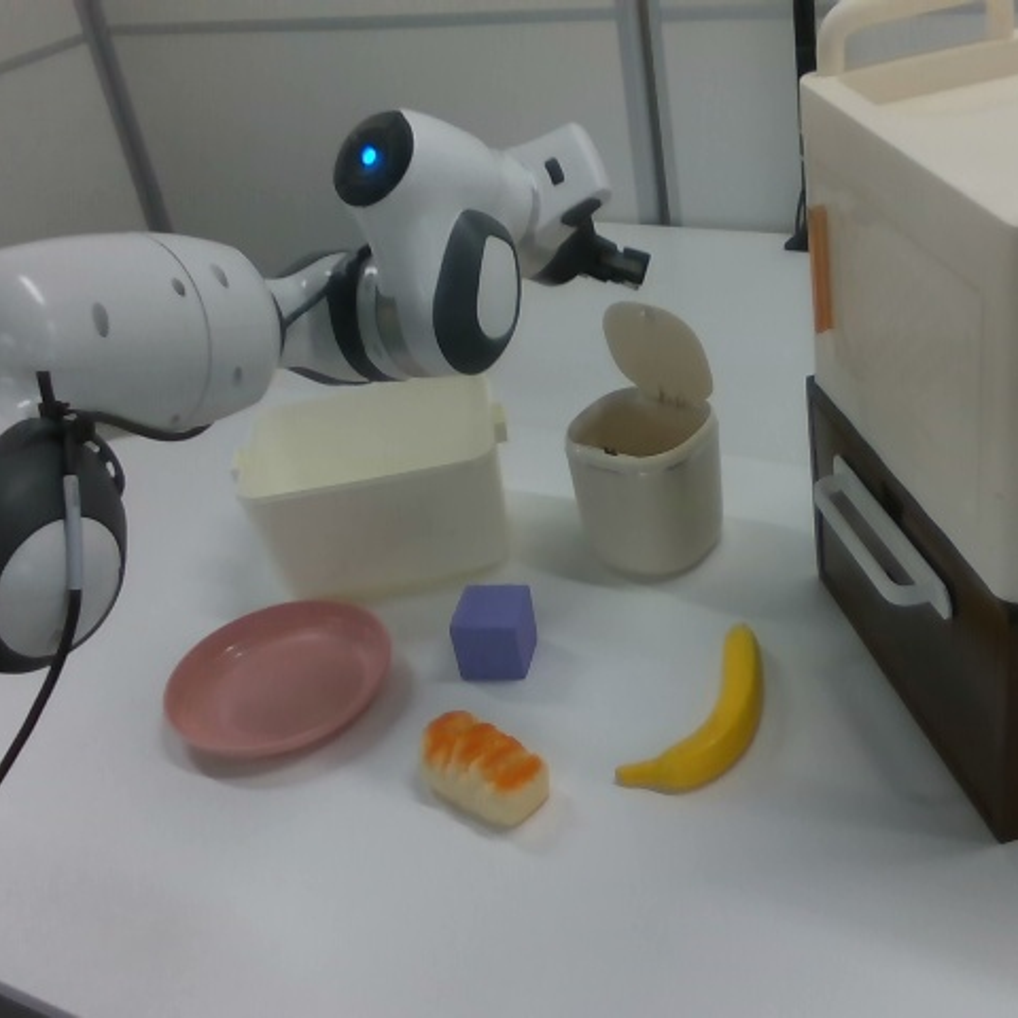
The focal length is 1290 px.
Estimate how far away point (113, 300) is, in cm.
63.7
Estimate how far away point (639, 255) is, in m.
1.066
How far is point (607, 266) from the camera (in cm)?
106.1
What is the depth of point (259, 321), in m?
0.708
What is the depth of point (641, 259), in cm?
106.6
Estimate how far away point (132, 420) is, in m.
0.666
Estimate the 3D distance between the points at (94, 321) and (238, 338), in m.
0.083
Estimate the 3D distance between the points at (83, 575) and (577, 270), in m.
0.553
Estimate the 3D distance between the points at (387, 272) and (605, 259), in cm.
23.9
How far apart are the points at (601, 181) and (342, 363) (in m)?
0.234
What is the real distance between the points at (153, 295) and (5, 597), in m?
0.179
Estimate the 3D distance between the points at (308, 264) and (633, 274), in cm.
26.9
